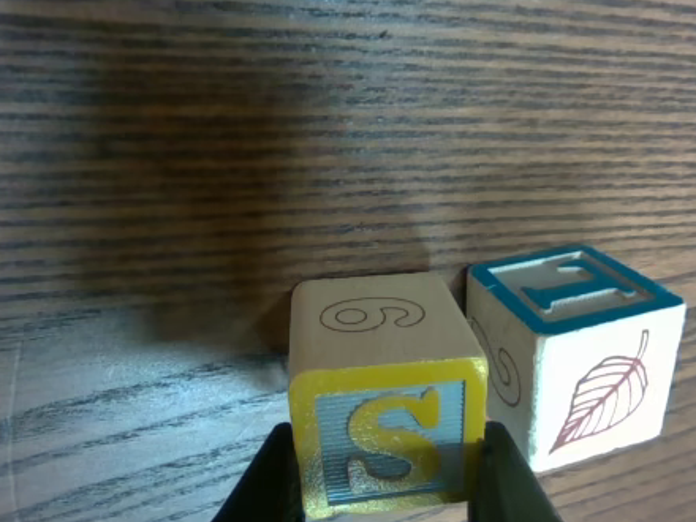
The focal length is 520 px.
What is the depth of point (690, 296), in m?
0.131
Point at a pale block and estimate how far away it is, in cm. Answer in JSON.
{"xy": [576, 323], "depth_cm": 8.5}
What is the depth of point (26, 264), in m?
0.085
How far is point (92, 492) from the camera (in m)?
0.106
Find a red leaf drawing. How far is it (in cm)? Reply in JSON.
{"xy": [608, 397], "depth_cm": 9.2}
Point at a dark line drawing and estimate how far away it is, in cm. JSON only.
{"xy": [358, 315], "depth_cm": 8.8}
